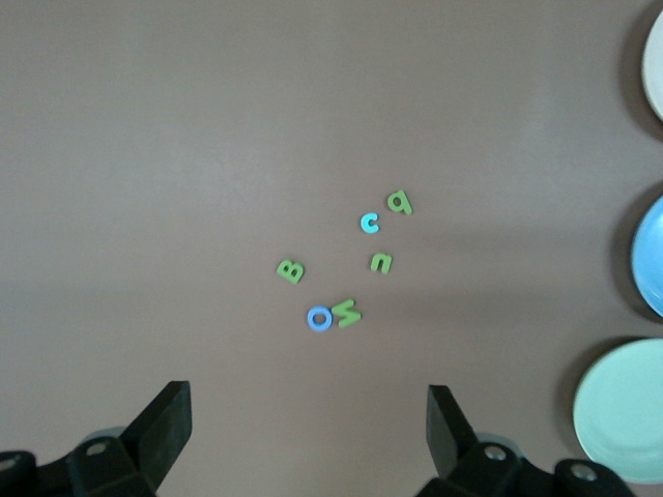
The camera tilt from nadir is 7 degrees.
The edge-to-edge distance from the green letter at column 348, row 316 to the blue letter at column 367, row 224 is 9 cm.
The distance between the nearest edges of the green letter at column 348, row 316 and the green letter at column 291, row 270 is 6 cm.
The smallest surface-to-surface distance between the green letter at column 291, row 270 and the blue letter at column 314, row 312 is 4 cm.
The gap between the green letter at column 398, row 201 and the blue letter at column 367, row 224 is 2 cm.
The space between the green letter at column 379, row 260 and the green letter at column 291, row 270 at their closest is 9 cm.
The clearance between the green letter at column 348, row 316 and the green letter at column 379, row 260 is 5 cm.
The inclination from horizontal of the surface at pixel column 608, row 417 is 0 degrees.
